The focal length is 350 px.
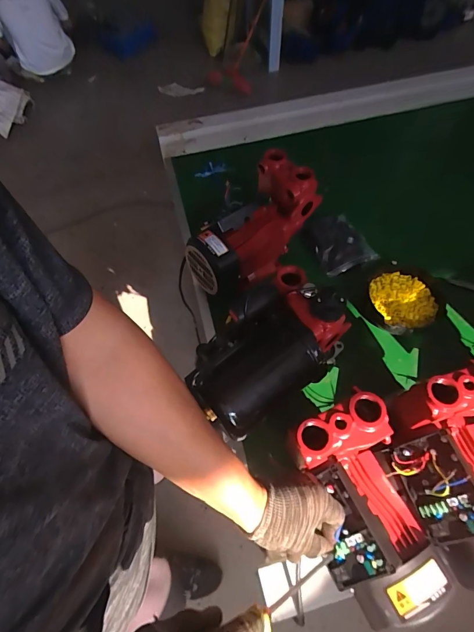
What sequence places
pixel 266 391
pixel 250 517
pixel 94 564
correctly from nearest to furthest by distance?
pixel 94 564
pixel 250 517
pixel 266 391

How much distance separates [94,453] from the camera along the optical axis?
0.305 metres

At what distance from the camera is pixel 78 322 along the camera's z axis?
0.287 meters

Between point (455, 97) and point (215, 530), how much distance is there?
4.771 ft

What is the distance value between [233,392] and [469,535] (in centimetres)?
33.0

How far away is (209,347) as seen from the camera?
595 millimetres

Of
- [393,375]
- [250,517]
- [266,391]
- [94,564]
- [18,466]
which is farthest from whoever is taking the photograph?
[393,375]

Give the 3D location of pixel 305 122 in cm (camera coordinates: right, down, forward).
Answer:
(19.8, -55.7, 100.7)

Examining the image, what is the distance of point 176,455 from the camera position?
0.343m

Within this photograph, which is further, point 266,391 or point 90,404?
point 266,391

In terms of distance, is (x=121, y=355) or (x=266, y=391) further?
(x=266, y=391)

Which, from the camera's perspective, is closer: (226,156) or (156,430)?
(156,430)

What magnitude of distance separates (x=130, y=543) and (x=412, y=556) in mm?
324

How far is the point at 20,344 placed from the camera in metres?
0.218

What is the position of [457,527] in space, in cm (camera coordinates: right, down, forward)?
(27.0, 25.9, 42.8)

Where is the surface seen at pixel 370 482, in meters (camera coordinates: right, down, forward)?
(0.176, 0.220, 0.462)

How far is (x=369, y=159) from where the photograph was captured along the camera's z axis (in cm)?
112.3

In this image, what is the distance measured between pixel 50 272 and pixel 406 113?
1057 mm

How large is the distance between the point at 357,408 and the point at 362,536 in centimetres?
15.0

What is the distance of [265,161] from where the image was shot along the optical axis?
2.104ft

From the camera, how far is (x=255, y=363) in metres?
0.464

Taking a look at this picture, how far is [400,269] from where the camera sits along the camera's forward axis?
702 millimetres

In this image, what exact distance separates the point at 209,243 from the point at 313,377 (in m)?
0.321
